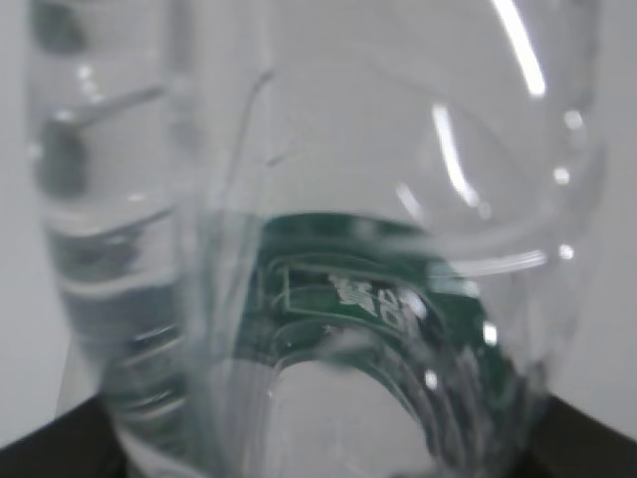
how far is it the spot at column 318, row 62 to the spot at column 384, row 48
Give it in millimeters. 46 mm
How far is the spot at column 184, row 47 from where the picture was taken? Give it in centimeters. 32.6 cm
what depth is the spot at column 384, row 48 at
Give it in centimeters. 33.3 cm
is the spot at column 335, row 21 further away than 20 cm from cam yes
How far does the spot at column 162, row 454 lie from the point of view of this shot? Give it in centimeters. 7.8 cm
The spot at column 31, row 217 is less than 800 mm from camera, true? yes
